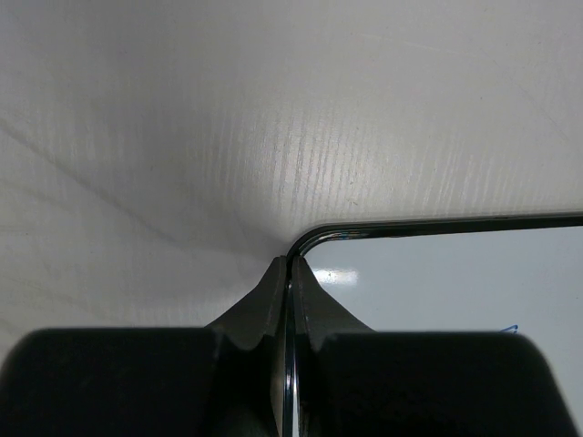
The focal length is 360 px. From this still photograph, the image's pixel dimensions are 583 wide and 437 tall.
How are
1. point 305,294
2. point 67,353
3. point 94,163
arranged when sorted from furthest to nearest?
1. point 94,163
2. point 305,294
3. point 67,353

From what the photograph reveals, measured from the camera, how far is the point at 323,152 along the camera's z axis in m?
0.146

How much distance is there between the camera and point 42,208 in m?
0.132

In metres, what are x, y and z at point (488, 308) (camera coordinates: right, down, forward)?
(0.103, 0.044, 0.187)

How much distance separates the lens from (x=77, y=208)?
0.135m

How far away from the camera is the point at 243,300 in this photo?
9.7 centimetres

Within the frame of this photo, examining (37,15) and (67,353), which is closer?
(67,353)

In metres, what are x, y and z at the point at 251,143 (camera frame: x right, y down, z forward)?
(-0.016, -0.032, 0.140)

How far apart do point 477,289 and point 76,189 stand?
0.618 ft

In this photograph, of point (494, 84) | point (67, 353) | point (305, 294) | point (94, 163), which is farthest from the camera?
point (494, 84)

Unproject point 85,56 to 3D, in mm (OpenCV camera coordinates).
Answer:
(-71, -57, 121)

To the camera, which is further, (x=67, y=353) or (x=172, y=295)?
(x=172, y=295)

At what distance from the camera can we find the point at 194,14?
0.406 feet

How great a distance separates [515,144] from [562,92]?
0.099 feet

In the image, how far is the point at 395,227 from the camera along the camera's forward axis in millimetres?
161

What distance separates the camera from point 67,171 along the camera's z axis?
0.428 feet

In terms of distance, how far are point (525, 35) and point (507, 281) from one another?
4.54 inches

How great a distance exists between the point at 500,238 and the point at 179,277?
0.153 meters

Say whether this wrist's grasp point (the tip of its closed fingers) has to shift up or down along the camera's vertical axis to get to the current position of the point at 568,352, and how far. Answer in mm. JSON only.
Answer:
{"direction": "down", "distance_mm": 58}

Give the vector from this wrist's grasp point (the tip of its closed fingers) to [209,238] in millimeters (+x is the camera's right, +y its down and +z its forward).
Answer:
(-33, -11, -2)

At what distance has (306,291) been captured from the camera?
0.103m

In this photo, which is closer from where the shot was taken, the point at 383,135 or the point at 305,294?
the point at 305,294

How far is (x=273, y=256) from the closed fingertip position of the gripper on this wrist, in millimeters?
10

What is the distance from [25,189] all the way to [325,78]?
0.391 feet

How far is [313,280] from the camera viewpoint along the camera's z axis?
115 millimetres

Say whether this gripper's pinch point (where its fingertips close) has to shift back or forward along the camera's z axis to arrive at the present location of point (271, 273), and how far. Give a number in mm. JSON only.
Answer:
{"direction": "back", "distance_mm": 28}

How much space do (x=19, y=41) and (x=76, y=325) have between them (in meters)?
0.107
